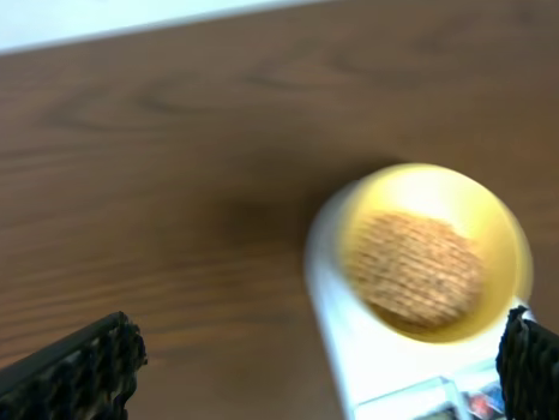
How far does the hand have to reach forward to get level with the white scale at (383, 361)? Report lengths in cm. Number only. 12.3
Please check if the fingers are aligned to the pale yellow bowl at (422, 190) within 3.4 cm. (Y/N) N.
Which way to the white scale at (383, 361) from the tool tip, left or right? right
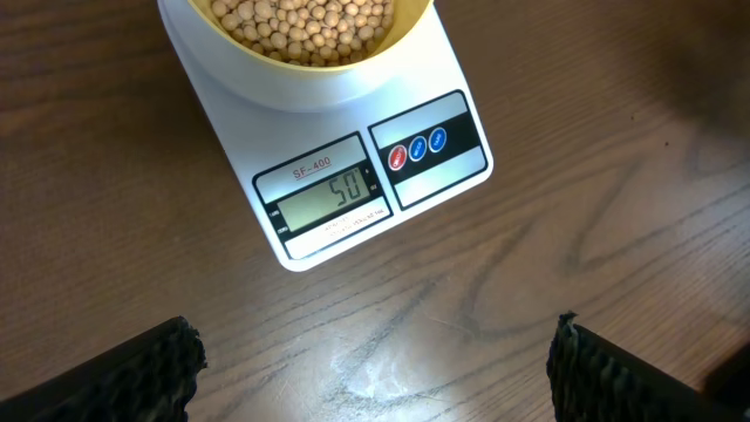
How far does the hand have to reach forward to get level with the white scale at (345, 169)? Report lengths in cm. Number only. 14.1
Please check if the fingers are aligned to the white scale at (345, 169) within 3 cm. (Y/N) Y.
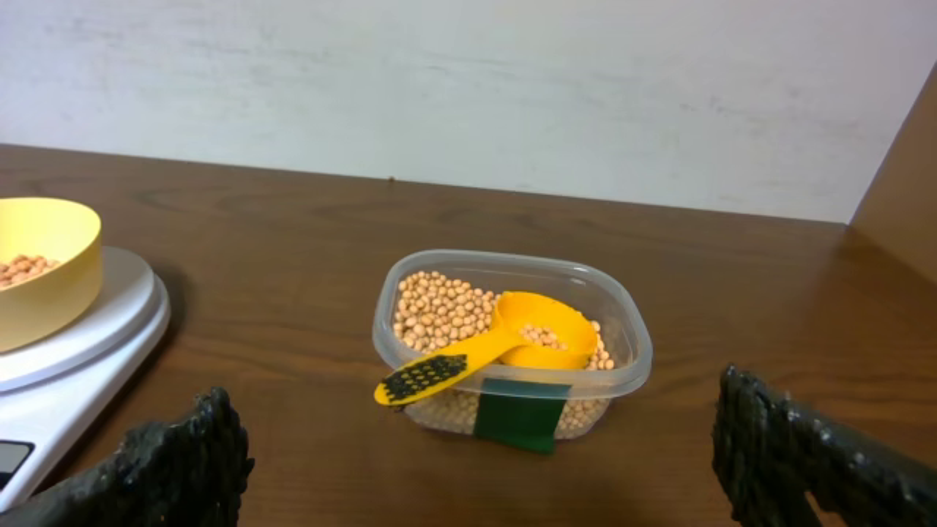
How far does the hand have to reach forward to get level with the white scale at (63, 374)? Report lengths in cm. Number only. 14.3
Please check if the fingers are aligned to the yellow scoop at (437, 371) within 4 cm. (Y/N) N.
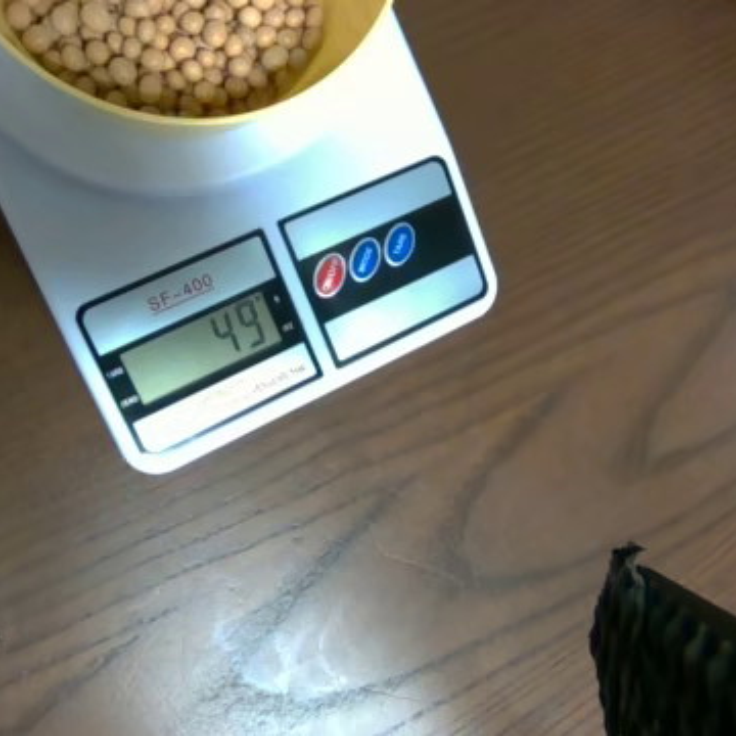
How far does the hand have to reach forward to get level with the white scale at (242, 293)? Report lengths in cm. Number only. 14.2
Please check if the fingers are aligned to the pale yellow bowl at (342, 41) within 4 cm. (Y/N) N.
